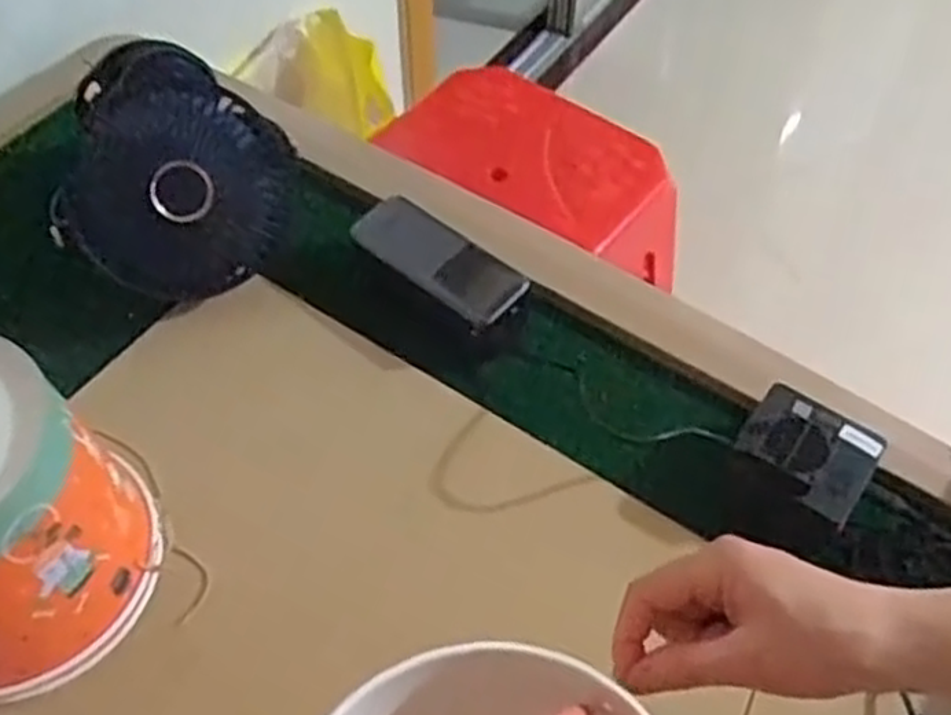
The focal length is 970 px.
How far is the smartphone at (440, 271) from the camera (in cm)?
67.1
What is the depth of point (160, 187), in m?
0.618
